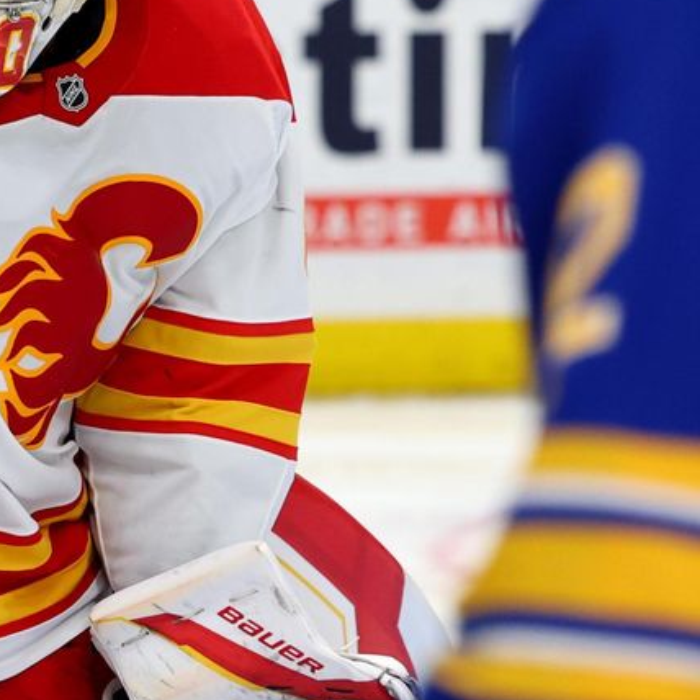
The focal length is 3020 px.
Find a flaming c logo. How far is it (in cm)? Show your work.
Position in the image: (76, 291)
Edge pixels: (0, 412), (154, 177)
Span in pixels = √((154 − 0)² + (412 − 177)²) = 281 px
True span ≈ 28.3 cm
Distance from the camera = focal length × true span ÷ span in pixels = 3020 × 28.3 ÷ 281 = 304.1 cm
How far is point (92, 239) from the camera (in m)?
3.031
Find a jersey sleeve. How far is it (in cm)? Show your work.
Position in the image: (205, 398)
Edge pixels: (126, 584), (293, 159)
Span in pixels = √((293 − 126)² + (584 − 159)²) = 457 px
True span ≈ 48.2 cm
Distance from the camera = focal length × true span ÷ span in pixels = 3020 × 48.2 ÷ 457 = 318.5 cm
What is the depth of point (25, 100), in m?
2.974
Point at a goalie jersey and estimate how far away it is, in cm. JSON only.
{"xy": [15, 285], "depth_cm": 301.1}
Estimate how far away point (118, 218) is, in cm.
302.3
